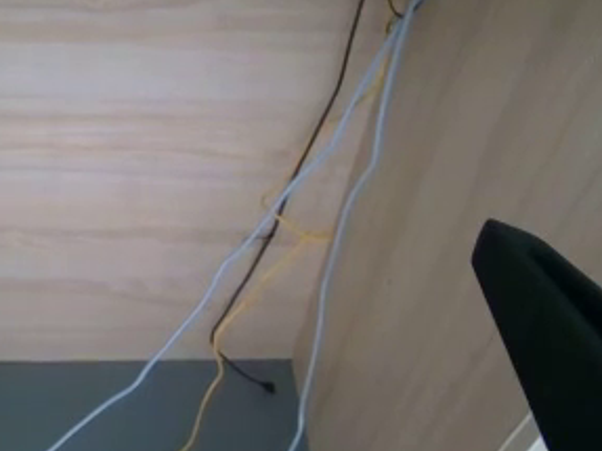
- camera distance difference the point at [215, 424] vs the point at [168, 91]: 11 inches
- camera distance difference the point at [311, 405] vs the point at [397, 91]: 11 inches
- camera distance difference the point at [372, 19] vs the point at [584, 110]: 11 inches
- the point at [372, 19] to the point at [311, 405] straight line: 24 inches
- the point at [7, 166] z-depth: 35 inches
- the point at [397, 91] ↔ the point at [168, 91] distance: 10 inches
